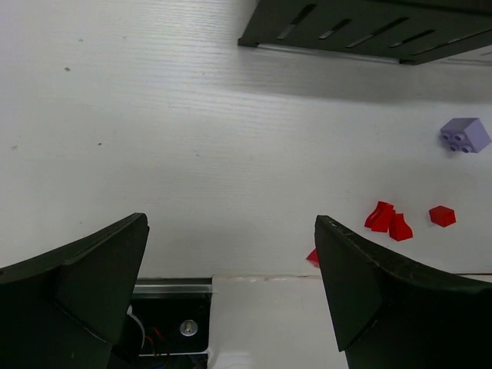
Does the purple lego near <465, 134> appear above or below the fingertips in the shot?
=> In the shot, the purple lego near <465, 134> is above the fingertips.
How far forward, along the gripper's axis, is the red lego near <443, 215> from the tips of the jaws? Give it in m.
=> The red lego near <443, 215>: 0.106 metres.
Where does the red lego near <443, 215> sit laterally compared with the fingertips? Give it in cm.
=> Something like 23.0 centimetres to the right.
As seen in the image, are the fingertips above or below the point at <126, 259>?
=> The fingertips appear above the point at <126, 259> in the image.
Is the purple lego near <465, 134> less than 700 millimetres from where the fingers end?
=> yes
